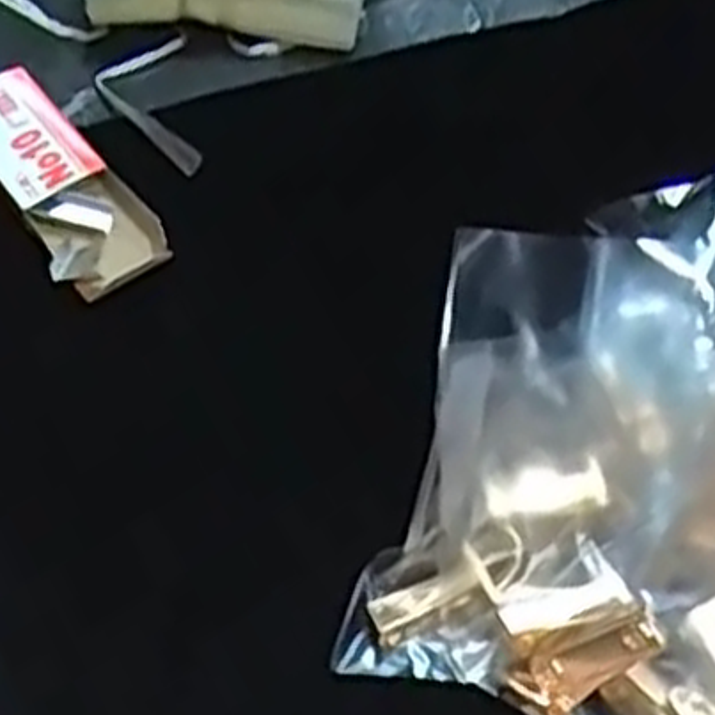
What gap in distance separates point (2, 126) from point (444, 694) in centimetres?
21.2

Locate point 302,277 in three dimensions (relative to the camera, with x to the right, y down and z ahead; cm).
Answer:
(-1.7, -2.4, 38.0)

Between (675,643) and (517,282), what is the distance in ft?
0.30

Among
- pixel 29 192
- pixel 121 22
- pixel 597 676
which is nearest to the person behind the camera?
pixel 597 676

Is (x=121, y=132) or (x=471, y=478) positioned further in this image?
(x=121, y=132)

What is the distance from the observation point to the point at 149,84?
41.1 cm

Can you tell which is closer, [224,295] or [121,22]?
[224,295]

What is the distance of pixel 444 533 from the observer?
30.3 centimetres

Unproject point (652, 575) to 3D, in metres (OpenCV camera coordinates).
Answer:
(0.070, 0.052, 0.310)

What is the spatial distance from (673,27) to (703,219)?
0.351 feet

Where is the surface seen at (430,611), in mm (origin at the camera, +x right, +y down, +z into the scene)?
(17, 61, 309)

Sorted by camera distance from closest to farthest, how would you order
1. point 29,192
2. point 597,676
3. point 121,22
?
1. point 597,676
2. point 29,192
3. point 121,22

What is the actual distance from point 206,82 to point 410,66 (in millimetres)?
67

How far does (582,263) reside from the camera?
1.000ft

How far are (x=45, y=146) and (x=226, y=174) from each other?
5.6 centimetres

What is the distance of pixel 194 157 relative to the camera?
372mm

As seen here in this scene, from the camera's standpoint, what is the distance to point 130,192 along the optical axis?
0.37 m

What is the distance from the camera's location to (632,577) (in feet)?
1.00

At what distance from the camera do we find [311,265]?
1.251 feet

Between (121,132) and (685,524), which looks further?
(121,132)

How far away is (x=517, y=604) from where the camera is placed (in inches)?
12.18

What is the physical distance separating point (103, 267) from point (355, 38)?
4.93 inches

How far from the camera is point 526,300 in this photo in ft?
0.99
